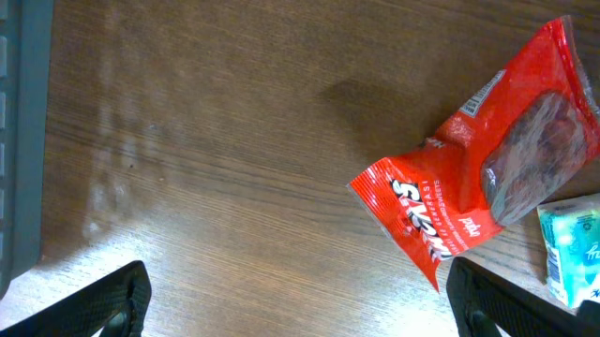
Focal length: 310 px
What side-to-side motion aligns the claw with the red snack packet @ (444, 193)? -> Right: 8.7 cm.
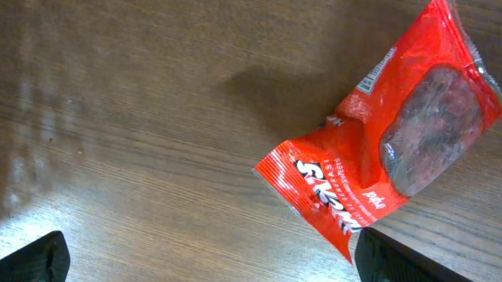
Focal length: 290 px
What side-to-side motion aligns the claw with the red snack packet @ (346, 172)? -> Right: 8.3 cm.
